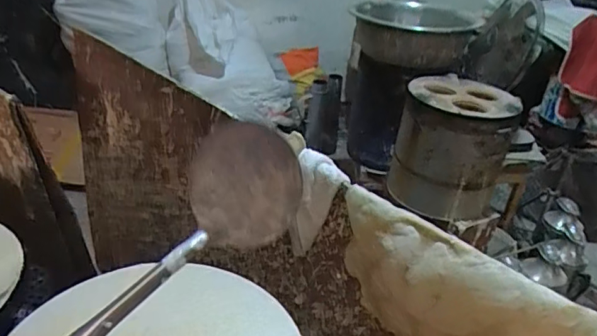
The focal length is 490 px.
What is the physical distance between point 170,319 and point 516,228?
226.6cm

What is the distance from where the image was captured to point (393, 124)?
77.12 inches

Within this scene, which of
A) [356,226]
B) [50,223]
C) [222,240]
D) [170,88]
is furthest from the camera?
[50,223]

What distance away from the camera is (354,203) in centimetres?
74.5

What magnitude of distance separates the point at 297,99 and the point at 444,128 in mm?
1412

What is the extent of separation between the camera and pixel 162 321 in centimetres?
68.0

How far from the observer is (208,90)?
2805 mm

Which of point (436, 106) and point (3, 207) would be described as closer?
point (3, 207)

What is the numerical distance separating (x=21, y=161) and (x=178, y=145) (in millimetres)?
392

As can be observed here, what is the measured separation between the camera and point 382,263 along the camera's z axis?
703mm

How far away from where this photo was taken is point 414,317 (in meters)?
0.697

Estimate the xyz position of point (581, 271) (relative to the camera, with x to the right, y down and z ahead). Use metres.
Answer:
(1.080, 0.395, 1.875)

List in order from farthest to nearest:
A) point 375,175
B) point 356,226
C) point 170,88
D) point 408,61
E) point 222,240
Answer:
point 375,175
point 408,61
point 170,88
point 356,226
point 222,240

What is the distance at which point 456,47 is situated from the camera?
6.315 feet

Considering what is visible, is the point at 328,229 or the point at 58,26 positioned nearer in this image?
the point at 328,229

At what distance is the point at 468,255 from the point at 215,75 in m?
2.197

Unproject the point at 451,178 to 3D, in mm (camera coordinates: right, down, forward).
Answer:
(498, 34, 1602)

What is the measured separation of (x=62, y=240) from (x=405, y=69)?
1261 millimetres

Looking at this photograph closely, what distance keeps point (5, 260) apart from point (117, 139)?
632mm

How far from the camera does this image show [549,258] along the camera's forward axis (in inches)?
69.80

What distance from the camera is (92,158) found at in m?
1.538

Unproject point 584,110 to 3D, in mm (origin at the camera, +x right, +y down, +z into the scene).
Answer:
(1263, -255, 2173)

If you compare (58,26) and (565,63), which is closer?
(565,63)
